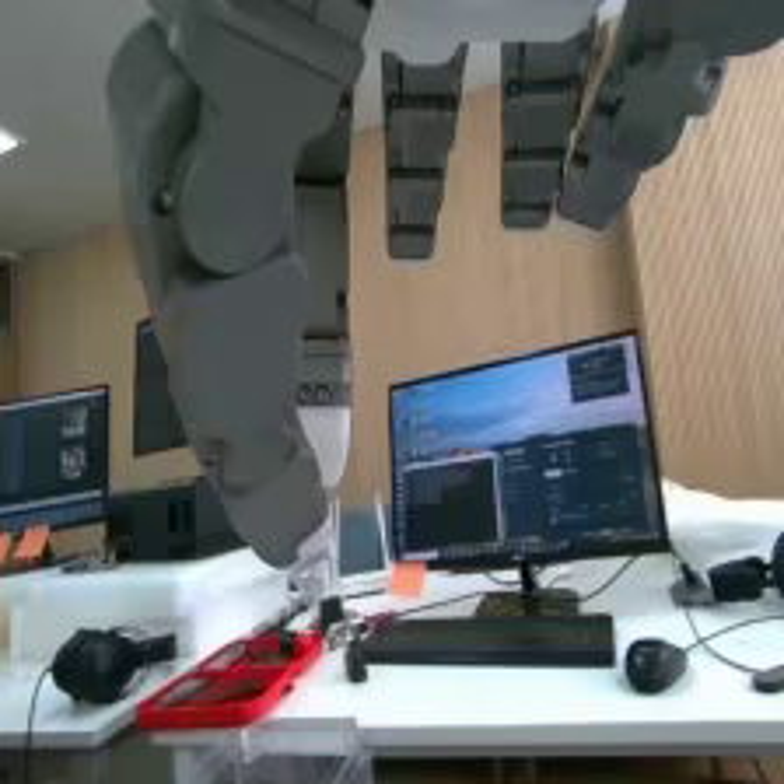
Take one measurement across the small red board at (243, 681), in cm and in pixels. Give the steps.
Actual size ≈ 27.1 cm
Opposite edges: (168, 730), (315, 636)
Size in the image = √((315 − 168)² + (730 − 636)²) = 174 px
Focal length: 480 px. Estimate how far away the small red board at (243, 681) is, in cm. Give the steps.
Distance from the camera = focal length × actual size ÷ size in the image = 480 × 27.1 ÷ 174 = 74.8 cm
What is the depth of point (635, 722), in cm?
55.1
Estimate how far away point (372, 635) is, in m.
0.926
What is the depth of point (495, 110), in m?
2.764
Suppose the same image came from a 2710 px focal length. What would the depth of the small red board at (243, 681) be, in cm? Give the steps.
Distance from the camera = focal length × actual size ÷ size in the image = 2710 × 27.1 ÷ 174 = 422.1 cm
